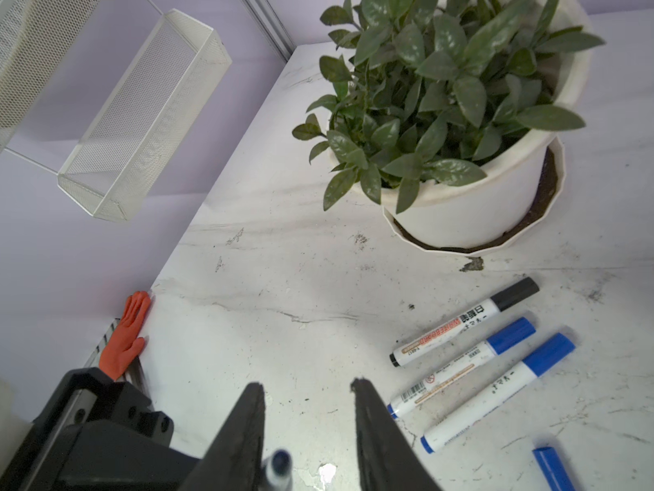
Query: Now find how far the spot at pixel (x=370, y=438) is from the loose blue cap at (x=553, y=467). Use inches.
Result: 8.4 in
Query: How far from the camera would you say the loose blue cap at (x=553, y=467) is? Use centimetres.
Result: 20.1 cm from the camera.
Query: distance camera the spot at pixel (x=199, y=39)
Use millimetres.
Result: It's roughly 442 mm from the lens.
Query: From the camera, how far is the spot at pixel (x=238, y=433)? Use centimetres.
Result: I'd estimate 6.9 cm.
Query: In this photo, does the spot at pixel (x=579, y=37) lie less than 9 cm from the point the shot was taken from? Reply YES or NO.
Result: NO.
